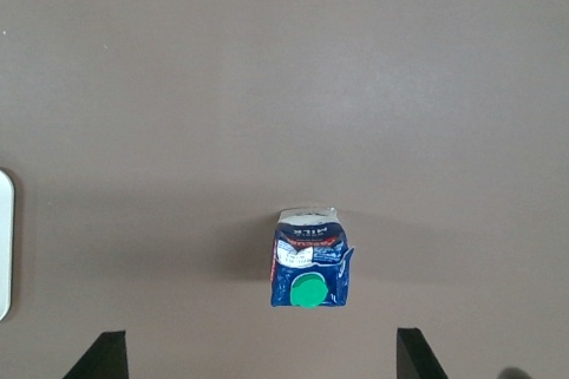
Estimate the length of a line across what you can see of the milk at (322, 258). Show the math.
Actual span: about 7.6 cm
Endpoints: (272, 258), (351, 258)
Span in pixels = 351 - 272 = 79 px
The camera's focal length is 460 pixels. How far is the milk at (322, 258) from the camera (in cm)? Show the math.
Depth = focal length * actual span / span in pixels = 460 * 7.6 / 79 = 44.3 cm
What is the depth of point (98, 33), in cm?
59.2
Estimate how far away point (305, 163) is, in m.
0.602
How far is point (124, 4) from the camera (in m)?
0.589
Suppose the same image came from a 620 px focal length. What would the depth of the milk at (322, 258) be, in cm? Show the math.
Depth = focal length * actual span / span in pixels = 620 * 7.6 / 79 = 59.6 cm
